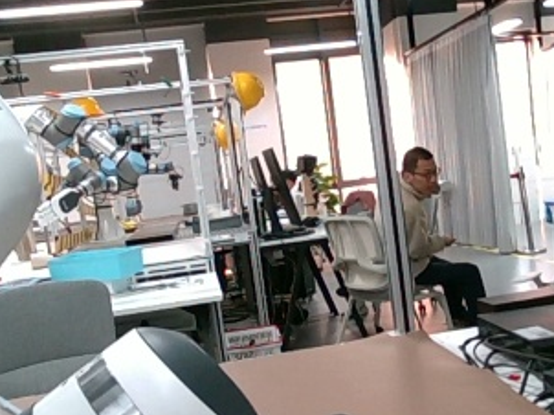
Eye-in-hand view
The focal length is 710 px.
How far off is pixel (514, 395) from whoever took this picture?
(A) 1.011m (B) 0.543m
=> A
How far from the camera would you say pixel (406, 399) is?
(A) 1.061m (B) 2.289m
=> A
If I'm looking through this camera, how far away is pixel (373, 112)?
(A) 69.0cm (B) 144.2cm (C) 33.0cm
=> B
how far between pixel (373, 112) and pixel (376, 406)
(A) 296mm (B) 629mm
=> B
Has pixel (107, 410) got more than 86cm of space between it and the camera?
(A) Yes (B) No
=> B
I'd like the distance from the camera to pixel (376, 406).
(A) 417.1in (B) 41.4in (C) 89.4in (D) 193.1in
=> B
